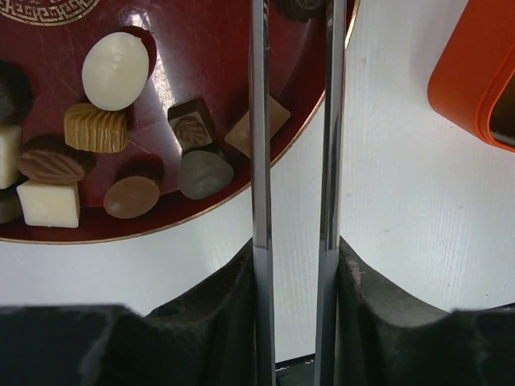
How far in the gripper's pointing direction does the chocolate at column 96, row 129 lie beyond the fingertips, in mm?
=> about 54 millimetres
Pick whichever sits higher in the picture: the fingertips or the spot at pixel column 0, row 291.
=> the fingertips
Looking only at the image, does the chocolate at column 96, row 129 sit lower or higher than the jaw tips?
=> higher
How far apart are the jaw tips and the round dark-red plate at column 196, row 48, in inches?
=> about 4.5 inches
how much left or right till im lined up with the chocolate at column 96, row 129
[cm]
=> left by 10.0 centimetres
